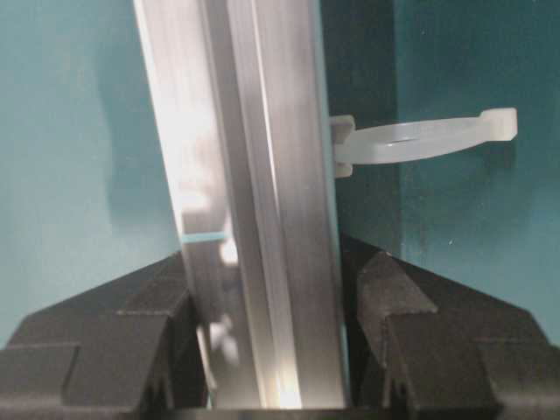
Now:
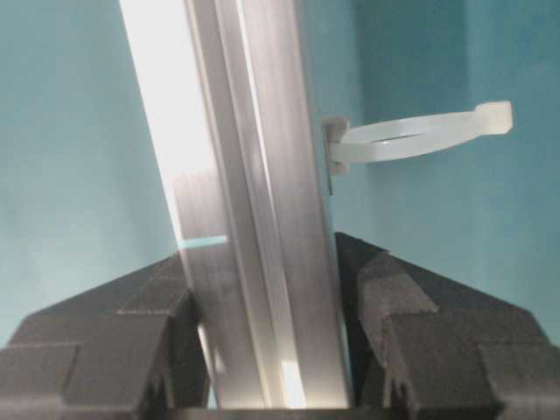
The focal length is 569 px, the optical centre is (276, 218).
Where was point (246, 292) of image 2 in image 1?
moved
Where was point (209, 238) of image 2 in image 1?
moved
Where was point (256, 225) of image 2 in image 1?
moved
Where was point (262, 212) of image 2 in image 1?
moved
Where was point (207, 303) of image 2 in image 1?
moved
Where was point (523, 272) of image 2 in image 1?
out of view
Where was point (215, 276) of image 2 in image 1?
moved
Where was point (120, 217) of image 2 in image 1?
out of view
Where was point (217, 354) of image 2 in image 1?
moved
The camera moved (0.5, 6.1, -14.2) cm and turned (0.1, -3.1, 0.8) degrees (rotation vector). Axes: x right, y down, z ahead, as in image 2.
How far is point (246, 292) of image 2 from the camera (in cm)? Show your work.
Match in image 1: it moved, so can't triangulate
Depth by eye ≈ 11.1 cm
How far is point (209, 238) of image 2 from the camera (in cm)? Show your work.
Match in image 1: it moved, so can't triangulate
Depth by eye ≈ 10.8 cm
